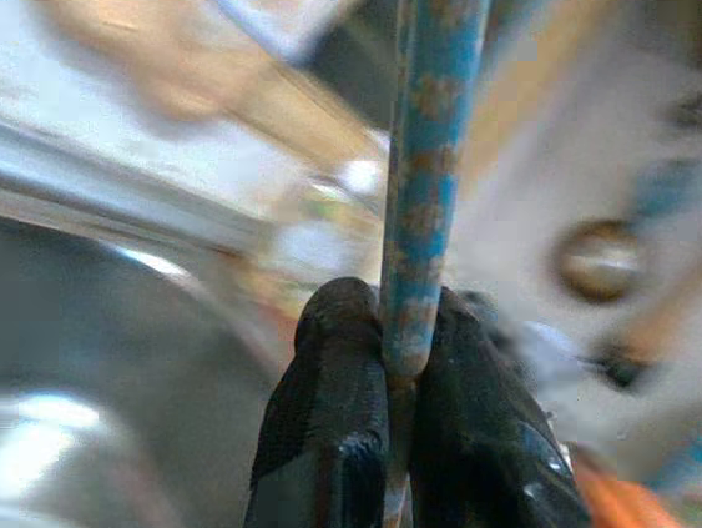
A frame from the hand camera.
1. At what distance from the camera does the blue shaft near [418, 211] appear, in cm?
6.1
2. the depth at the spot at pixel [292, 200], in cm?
45.5
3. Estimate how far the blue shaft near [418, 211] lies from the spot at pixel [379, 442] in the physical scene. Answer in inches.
1.1
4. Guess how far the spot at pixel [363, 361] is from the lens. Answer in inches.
2.7
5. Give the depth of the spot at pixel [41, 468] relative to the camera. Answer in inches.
13.8
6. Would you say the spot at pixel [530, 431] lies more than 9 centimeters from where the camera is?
no
